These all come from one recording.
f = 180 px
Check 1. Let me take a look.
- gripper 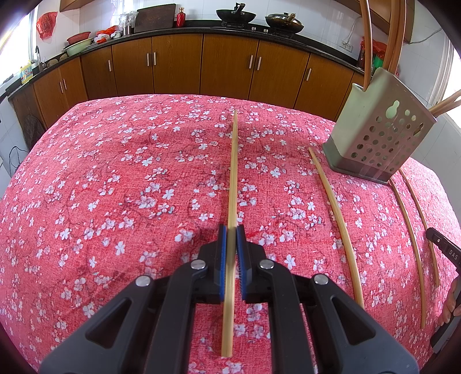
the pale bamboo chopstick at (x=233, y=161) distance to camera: 0.18 meters
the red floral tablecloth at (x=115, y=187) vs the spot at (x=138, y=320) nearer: the spot at (x=138, y=320)
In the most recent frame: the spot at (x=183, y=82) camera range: 1.16 meters
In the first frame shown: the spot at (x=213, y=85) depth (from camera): 1.18 meters
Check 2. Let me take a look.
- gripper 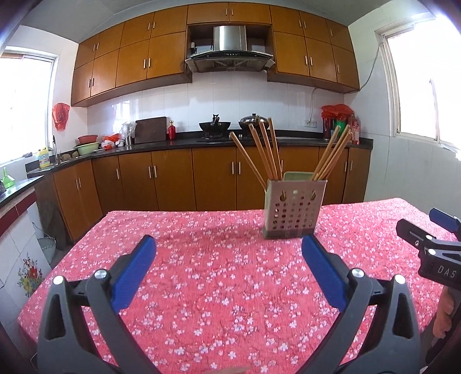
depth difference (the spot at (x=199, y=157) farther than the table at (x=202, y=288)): 1.26 meters
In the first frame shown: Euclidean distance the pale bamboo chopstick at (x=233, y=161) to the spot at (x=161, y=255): 0.11 meters
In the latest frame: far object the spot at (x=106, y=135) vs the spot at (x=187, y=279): the spot at (x=106, y=135)
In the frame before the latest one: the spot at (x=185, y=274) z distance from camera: 0.07 meters
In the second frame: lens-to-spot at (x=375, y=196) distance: 1.49 meters
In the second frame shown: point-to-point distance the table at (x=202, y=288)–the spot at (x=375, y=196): 2.09 meters
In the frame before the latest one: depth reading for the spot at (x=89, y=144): 0.17 meters
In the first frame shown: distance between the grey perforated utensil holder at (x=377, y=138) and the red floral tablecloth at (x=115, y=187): 0.29 meters
